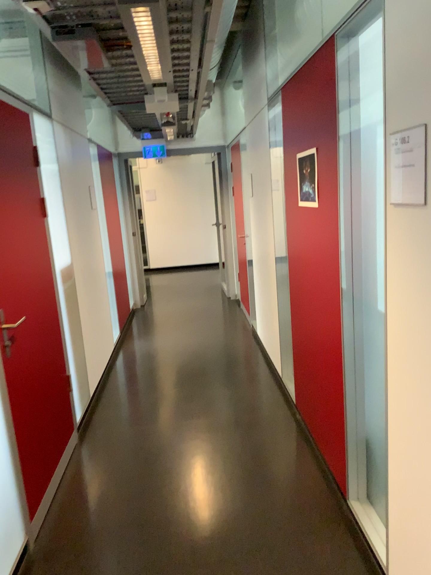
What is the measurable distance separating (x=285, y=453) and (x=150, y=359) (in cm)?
211

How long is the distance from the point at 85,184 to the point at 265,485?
2.92 m

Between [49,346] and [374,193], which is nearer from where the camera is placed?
[374,193]

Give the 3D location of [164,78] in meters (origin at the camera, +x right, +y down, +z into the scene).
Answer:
(-0.30, -1.20, 2.82)

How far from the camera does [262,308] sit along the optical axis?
174 inches

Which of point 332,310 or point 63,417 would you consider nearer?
point 332,310

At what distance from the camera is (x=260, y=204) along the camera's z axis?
4234 mm

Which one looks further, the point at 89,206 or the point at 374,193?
the point at 89,206

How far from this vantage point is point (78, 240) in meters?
3.85

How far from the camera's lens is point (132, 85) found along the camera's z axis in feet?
10.6

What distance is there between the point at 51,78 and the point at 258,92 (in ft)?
5.20

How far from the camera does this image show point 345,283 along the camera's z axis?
2.09 meters

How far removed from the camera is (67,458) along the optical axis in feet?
9.66

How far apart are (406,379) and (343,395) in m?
0.71

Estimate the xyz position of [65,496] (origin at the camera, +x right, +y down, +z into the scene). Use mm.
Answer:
(-816, 1174, 2602)

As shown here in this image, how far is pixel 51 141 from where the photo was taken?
3271 mm

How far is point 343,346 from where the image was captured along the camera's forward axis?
215 centimetres

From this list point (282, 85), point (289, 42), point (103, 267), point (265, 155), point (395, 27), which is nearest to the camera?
point (395, 27)

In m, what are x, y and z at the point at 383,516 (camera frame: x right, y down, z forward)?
(0.64, 0.89, 1.80)

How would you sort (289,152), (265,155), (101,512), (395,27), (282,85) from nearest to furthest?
(395,27)
(101,512)
(289,152)
(282,85)
(265,155)

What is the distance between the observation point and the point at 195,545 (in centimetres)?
217

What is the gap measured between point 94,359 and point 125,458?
3.93 feet

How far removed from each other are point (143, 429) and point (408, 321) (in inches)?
90.8
